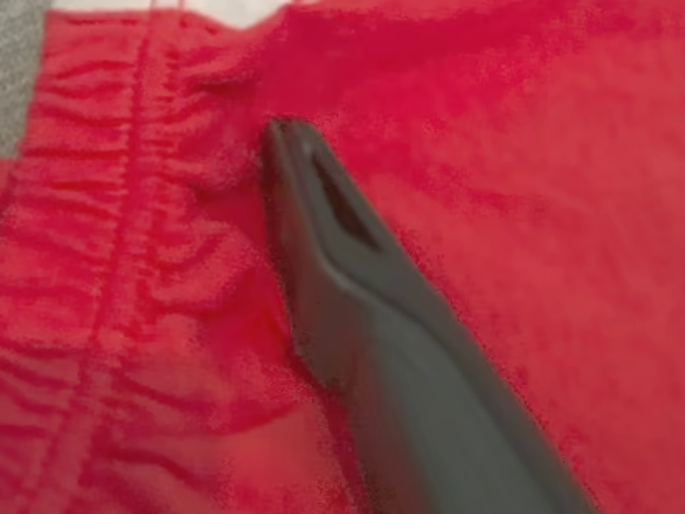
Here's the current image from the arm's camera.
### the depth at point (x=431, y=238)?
Around 4.4 inches

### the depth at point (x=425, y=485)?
Around 3.0 inches

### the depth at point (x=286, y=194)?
Around 3.8 inches

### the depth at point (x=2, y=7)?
Around 3.9 inches

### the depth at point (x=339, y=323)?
Around 3.5 inches

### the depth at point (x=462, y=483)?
Around 3.0 inches

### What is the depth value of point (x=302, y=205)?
Around 3.7 inches

